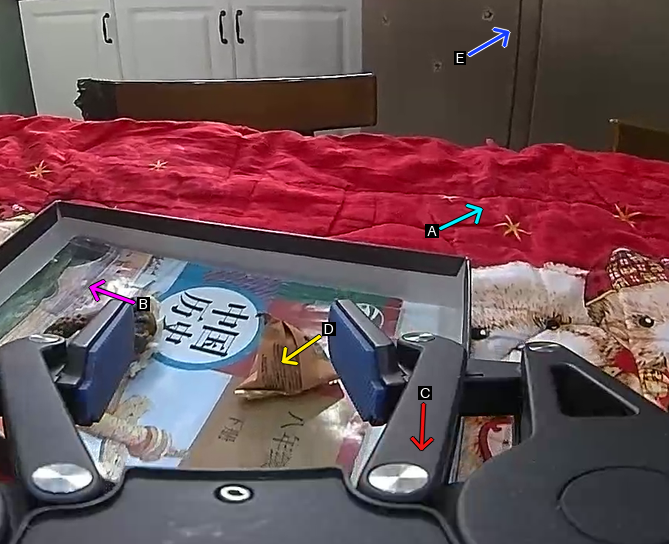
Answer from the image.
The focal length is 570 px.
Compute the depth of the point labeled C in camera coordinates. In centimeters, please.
About 6.9 centimetres
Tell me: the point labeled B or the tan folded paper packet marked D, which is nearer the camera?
The tan folded paper packet marked D
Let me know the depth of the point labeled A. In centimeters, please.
About 48.4 centimetres
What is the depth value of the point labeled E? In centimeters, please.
About 123.8 centimetres
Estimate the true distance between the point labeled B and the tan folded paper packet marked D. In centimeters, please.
About 17.0 centimetres
